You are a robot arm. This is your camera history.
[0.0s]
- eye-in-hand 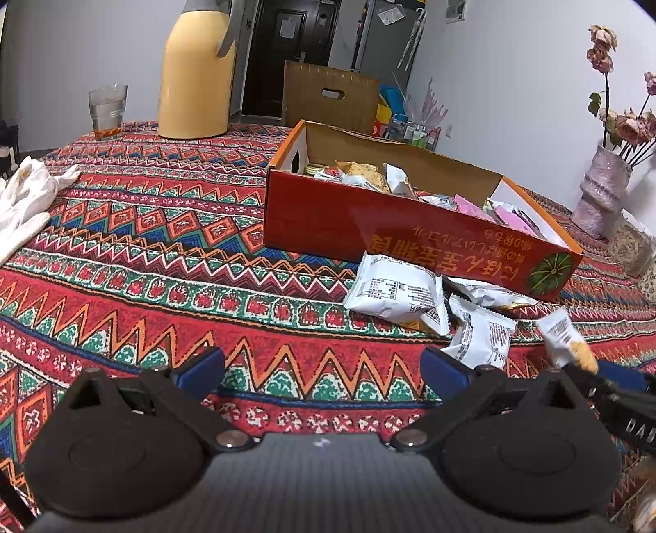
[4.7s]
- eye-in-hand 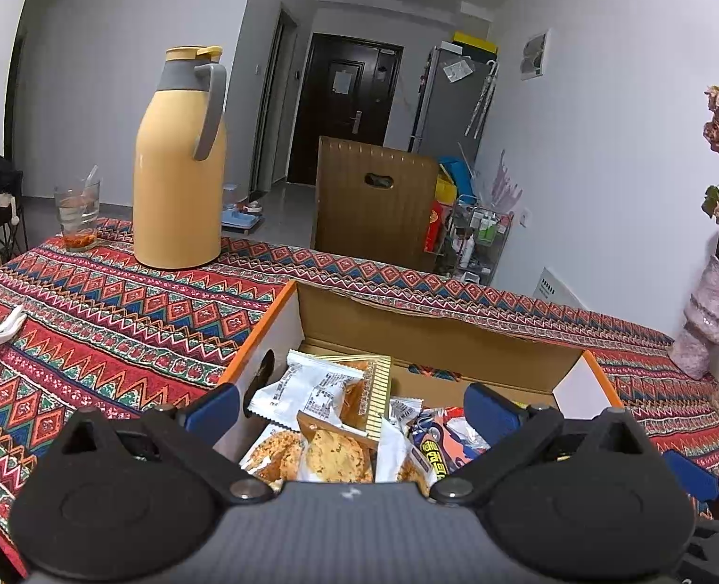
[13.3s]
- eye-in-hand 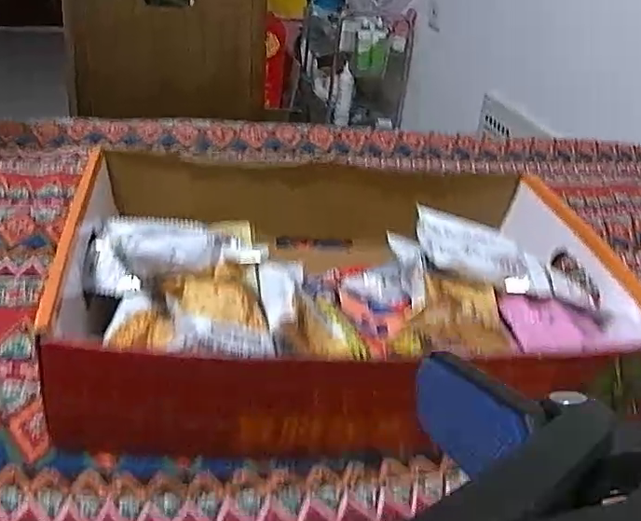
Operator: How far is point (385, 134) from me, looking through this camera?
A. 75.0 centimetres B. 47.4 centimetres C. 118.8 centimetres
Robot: A
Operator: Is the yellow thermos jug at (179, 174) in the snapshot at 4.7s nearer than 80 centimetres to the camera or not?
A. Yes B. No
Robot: A
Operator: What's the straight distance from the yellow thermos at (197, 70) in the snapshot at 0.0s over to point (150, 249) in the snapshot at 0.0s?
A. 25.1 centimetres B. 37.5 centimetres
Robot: B
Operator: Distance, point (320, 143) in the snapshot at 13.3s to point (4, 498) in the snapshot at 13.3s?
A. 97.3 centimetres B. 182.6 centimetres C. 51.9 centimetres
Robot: C
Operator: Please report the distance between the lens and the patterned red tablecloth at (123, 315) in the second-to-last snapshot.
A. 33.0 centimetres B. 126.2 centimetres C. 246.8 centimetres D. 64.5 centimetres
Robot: A
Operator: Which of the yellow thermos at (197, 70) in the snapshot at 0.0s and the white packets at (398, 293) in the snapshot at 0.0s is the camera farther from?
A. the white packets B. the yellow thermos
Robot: B
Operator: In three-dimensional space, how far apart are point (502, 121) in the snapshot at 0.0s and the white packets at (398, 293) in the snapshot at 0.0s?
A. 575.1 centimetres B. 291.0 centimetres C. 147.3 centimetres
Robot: C
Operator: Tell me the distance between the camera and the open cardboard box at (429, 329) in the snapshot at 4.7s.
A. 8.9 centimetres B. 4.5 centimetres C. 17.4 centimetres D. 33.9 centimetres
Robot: D
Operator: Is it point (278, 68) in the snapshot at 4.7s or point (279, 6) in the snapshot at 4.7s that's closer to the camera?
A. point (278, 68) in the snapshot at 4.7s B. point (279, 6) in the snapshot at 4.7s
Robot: B
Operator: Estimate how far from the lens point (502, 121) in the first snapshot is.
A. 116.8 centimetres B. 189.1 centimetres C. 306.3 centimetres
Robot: A
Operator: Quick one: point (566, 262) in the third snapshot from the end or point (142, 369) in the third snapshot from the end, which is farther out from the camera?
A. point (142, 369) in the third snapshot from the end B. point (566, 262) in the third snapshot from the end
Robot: B
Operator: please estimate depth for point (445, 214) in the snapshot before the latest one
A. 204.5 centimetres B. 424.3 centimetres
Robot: A
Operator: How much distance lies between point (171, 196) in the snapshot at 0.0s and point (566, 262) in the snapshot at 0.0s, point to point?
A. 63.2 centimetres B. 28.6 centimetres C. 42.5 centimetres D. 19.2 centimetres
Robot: C
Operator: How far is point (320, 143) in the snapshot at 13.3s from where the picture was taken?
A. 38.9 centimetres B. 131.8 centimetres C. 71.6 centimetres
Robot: C
